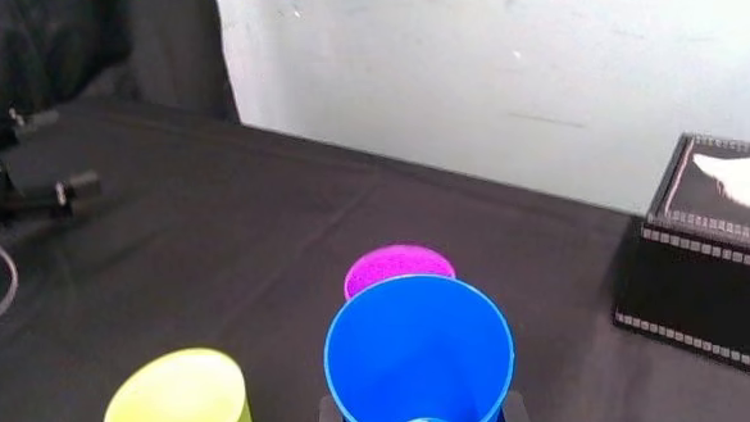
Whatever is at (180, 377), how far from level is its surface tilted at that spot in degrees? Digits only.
69
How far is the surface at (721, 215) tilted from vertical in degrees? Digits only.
89
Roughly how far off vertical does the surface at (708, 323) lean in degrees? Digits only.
2
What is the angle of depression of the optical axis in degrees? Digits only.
34
